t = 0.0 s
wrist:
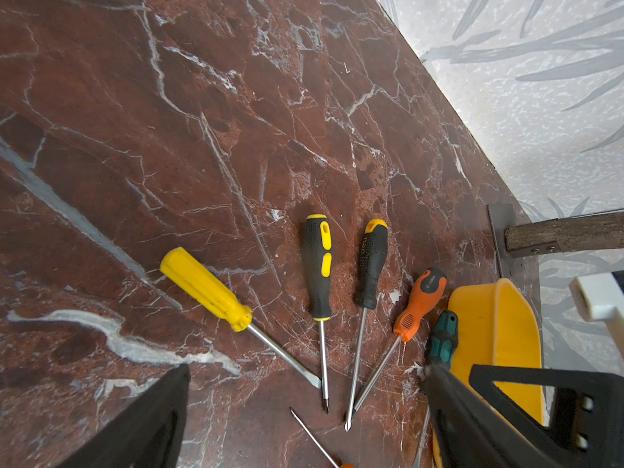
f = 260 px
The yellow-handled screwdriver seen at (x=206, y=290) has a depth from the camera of 16 centimetres.
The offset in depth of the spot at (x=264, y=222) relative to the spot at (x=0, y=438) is 10 centimetres.
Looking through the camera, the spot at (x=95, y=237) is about 15 centimetres away.
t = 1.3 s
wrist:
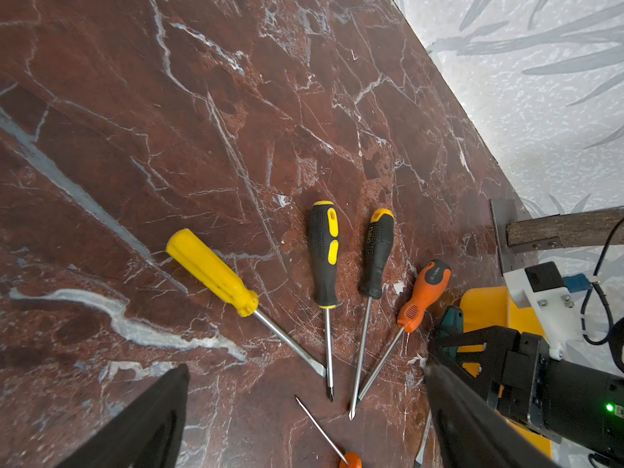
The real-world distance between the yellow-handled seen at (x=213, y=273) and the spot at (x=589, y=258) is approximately 92 centimetres.
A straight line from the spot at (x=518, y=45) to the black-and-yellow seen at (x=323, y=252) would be 49 centimetres long.
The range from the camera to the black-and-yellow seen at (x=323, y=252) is 21 centimetres.
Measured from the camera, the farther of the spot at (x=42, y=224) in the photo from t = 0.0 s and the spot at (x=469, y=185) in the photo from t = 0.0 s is the spot at (x=469, y=185) in the photo from t = 0.0 s.
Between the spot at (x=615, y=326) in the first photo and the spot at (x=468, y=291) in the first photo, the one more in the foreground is the spot at (x=615, y=326) in the first photo.
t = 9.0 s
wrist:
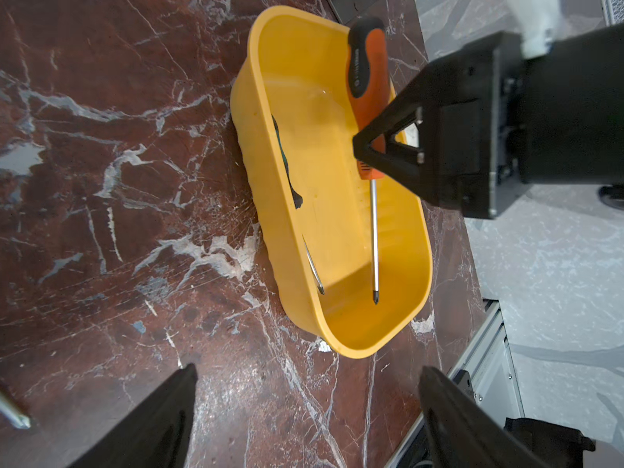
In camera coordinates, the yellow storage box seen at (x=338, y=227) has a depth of 28 centimetres.
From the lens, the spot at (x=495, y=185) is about 11 centimetres away.
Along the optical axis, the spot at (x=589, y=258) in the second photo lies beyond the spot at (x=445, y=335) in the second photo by 36 centimetres.
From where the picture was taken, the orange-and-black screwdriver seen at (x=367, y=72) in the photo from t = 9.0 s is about 18 centimetres away.
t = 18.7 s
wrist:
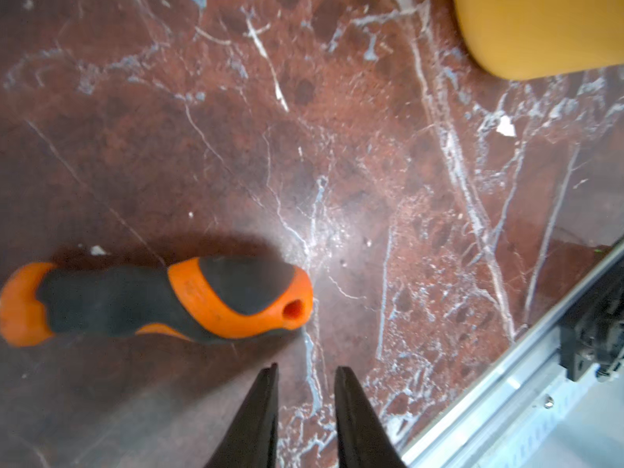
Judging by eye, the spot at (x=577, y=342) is 22 centimetres from the camera.
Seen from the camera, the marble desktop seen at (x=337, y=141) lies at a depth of 10 centimetres.
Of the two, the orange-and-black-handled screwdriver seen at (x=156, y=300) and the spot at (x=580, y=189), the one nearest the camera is the orange-and-black-handled screwdriver seen at (x=156, y=300).
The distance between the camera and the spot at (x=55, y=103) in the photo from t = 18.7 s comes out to 7 centimetres.
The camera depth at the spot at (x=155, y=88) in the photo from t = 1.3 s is 17 centimetres.
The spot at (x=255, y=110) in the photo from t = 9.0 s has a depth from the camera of 18 centimetres.
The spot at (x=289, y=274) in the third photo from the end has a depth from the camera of 21 centimetres.
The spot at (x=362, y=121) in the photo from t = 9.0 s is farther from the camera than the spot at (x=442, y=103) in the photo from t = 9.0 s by 7 centimetres.
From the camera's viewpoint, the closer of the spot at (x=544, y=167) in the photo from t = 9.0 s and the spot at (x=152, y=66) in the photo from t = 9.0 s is the spot at (x=544, y=167) in the photo from t = 9.0 s.
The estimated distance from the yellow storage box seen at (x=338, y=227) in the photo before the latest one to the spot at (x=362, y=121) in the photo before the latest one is 12 centimetres.
